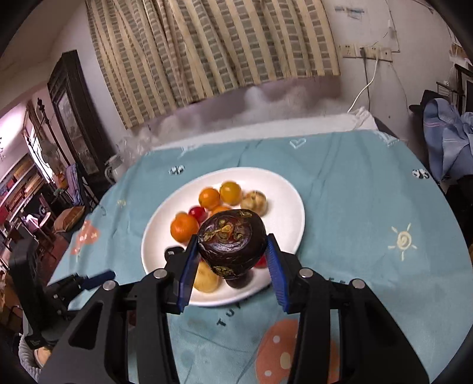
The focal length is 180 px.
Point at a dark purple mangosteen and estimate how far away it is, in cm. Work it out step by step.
Pixel: (232, 239)
Opposite edges: (207, 264), (258, 215)
Span in the image = √((258 − 207)² + (264 − 215)²) = 71 px
Actual span ≈ 4.5 cm
Depth = focal length × actual span / span in the image = 180 × 4.5 / 71 = 11.4 cm
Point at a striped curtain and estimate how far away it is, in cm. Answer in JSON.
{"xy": [206, 50], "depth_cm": 67.9}
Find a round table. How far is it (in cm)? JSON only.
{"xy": [369, 206], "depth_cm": 20.9}
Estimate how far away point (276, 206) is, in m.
0.276
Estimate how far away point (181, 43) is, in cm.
66.7
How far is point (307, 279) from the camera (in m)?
0.069
